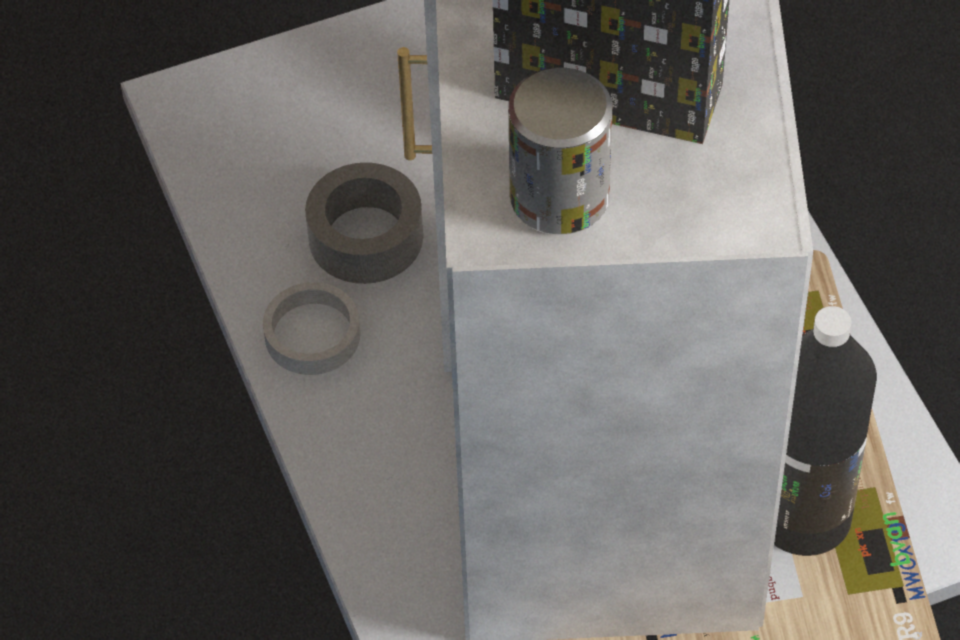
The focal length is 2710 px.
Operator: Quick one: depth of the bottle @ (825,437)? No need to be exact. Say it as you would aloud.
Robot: two hundred thirty-two centimetres
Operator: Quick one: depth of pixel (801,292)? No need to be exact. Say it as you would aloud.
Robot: two hundred two centimetres
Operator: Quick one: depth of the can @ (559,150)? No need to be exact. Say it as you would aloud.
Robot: one hundred ninety-one centimetres
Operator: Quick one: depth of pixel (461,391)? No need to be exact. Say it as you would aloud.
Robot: two hundred eleven centimetres
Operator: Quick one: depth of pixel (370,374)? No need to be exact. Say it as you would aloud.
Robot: two hundred sixty-one centimetres
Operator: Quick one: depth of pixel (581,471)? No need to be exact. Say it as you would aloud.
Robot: two hundred twenty-one centimetres
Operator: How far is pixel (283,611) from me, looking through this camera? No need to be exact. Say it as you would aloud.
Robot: three hundred twenty-two centimetres
